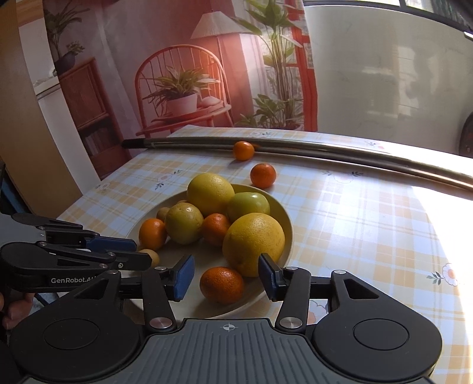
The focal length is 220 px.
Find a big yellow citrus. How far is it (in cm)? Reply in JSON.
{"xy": [251, 242], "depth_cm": 17.7}
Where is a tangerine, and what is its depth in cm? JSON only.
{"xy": [222, 284], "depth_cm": 17.1}
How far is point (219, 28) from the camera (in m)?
0.738
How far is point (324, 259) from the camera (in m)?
0.206
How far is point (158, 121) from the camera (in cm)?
93.4
